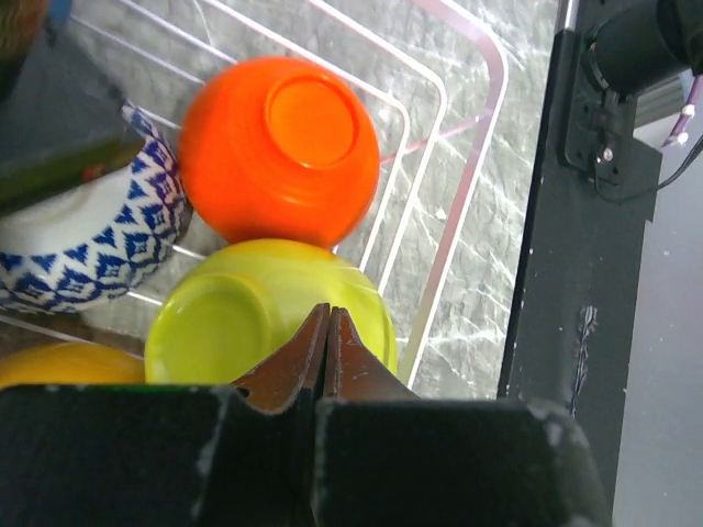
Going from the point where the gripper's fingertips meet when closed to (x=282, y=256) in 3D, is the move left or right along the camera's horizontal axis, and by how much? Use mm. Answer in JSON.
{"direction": "left", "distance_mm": 21}

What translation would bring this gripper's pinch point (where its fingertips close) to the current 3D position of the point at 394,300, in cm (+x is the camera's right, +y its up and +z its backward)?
(3.6, -0.5, -14.0)

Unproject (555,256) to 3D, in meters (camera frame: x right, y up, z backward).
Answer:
(0.161, 0.008, -0.335)

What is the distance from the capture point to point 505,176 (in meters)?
0.327

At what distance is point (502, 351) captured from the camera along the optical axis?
12.43 inches

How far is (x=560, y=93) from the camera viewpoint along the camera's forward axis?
1.139 ft

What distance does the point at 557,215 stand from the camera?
1.113ft

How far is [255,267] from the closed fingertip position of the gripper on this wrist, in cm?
3.8

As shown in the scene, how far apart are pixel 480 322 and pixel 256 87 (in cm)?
21.7

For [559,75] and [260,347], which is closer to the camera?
[260,347]

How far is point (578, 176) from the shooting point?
0.348 metres

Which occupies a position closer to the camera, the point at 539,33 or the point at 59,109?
the point at 59,109

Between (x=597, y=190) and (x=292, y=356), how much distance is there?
13.40 inches

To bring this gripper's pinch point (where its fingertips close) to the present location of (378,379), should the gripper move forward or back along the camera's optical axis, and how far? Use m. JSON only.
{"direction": "back", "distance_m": 0.065}

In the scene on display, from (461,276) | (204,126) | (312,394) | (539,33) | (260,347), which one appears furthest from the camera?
(539,33)

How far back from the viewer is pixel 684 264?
1.262 feet

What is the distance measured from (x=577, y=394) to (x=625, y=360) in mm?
59

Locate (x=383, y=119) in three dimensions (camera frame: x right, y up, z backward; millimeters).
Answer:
(23, 101, -295)

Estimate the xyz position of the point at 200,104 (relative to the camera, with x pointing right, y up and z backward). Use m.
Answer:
(-0.073, 0.078, -0.207)

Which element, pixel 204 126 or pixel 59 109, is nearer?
pixel 59 109

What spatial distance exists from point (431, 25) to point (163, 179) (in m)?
0.231

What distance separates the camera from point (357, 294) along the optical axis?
0.173 meters

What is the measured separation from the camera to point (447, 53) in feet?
1.036

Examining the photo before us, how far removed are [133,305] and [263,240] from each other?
4.01 inches

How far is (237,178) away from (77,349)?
10.5cm

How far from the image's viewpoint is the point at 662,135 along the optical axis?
15.18 inches

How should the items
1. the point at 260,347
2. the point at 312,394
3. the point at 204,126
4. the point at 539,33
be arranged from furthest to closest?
the point at 539,33, the point at 204,126, the point at 260,347, the point at 312,394
